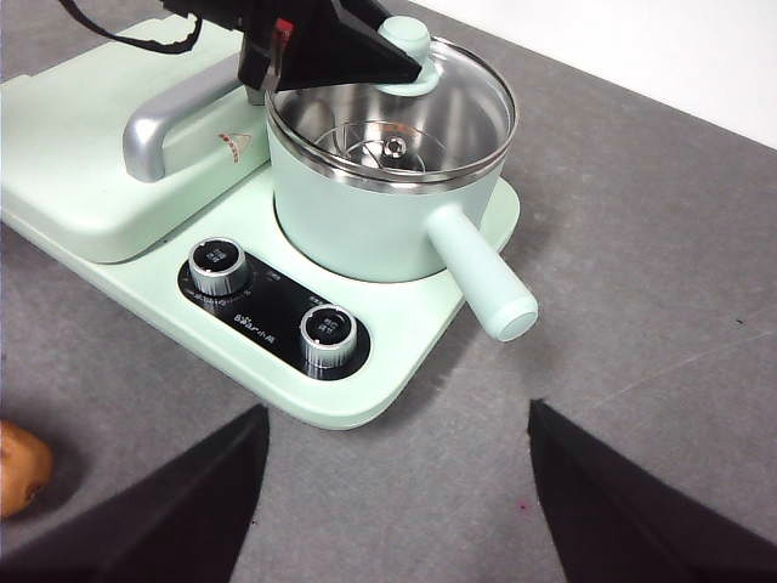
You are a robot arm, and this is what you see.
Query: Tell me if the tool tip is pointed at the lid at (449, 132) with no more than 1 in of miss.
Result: No.
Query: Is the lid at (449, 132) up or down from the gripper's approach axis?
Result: Up.
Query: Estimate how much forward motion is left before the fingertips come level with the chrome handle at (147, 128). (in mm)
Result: About 246 mm.
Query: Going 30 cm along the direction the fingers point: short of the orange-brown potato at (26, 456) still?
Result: No.
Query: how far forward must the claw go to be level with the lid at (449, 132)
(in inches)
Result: About 12 in.
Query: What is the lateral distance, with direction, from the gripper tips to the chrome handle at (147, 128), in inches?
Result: Left 6 in.
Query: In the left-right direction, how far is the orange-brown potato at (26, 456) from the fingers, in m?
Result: Left 0.20 m.
